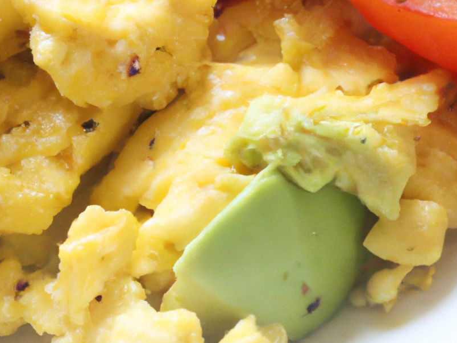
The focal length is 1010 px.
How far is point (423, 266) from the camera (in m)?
0.15
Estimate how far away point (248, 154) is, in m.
0.15
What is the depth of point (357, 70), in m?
0.16
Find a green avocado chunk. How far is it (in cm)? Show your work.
Pixel: (272, 259)
Opposite edges: (161, 308), (364, 216)
Size in pixels = sqrt((364 - 161)^2 + (308 - 216)^2) = 223 px
Actual size ≈ 3.2 cm
Depth = focal length * actual size / size in pixels = 1010 * 3.2 / 223 = 14.5 cm
